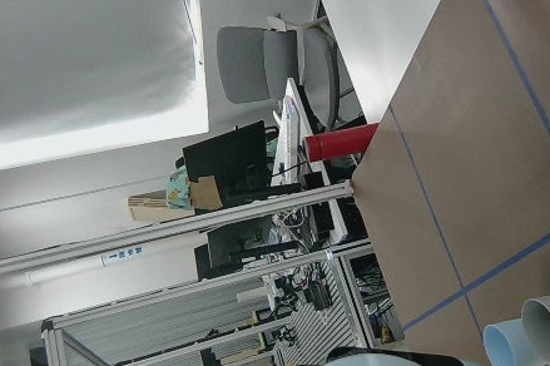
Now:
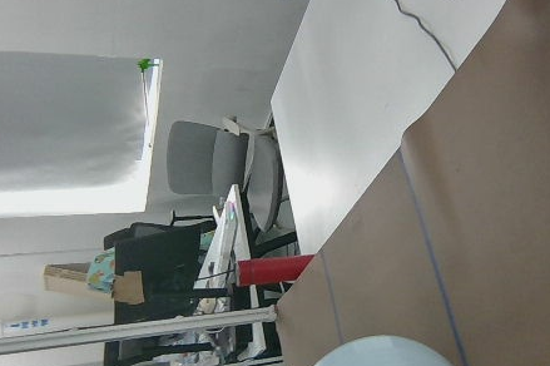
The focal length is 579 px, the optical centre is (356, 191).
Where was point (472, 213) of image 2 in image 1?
out of view
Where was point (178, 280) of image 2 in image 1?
[251, 180]
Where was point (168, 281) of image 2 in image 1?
[241, 183]
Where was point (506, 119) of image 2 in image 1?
out of view
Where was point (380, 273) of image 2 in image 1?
[459, 108]
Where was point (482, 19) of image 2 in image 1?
out of view
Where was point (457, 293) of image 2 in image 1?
out of view
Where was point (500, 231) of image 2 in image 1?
out of view
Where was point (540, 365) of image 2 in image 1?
out of view
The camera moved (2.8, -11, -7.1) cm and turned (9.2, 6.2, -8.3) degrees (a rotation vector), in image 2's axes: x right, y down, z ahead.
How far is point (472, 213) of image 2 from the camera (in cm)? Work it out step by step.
In image 1: out of view, so can't triangulate
Estimated depth ≈ 77.2 cm
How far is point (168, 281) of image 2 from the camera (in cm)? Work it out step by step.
In image 1: (241, 183)
Lens distortion: small
Corrected for the turn = (241, 183) rotated by (-9.2, -6.2, 8.3) degrees = (169, 256)
Shift in y = 256 − 281 = -25 px
Pixels from centre = 256 − 191 = 65 px
Depth = (focal length × move down − pixels from centre × move ahead) ÷ shift = (579 × (-11) − 65 × (-7.1)) ÷ (-25) = (-6369 − (-461.5)) ÷ (-25) = -5907.5 ÷ (-25) = 236.3 cm
